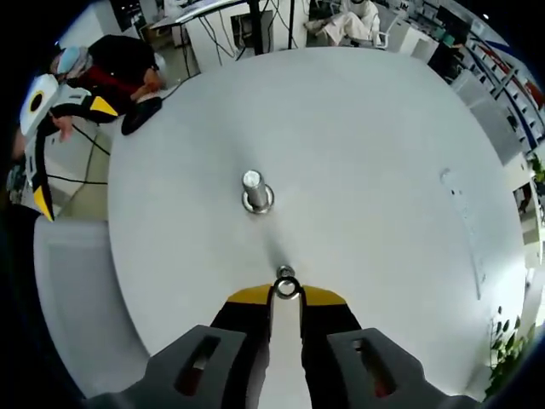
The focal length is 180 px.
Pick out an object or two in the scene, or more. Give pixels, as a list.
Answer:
- small washer (287,287)

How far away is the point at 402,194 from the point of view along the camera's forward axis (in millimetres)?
222

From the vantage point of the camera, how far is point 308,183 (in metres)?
0.226

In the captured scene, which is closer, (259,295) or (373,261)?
(259,295)

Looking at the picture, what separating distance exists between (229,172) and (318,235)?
0.140m

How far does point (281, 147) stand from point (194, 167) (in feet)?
0.418

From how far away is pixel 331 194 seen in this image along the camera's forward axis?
0.221 metres

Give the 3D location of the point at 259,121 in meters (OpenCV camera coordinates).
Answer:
(-0.030, -0.136, 0.257)

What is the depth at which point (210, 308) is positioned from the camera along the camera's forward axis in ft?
0.601

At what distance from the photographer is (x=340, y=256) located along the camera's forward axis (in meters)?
0.200

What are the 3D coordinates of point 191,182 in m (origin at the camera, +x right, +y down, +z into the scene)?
(-0.122, -0.036, 0.229)

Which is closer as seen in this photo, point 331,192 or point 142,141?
point 331,192

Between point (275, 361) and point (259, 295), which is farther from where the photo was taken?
point (275, 361)

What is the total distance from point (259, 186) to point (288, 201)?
7.2 cm

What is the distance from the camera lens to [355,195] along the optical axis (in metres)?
0.221

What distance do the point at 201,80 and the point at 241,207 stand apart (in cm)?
32.2

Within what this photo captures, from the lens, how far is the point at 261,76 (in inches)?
11.63

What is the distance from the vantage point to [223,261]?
200 millimetres
